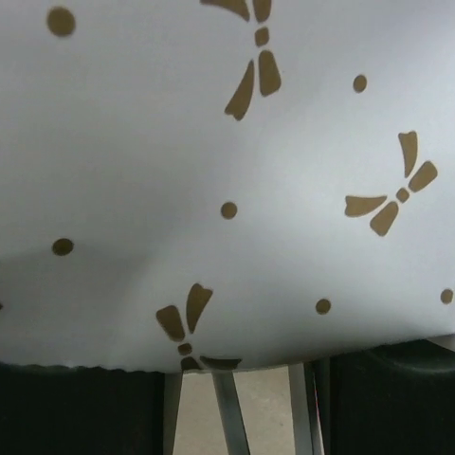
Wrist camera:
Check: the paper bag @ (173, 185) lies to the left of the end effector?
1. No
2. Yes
2
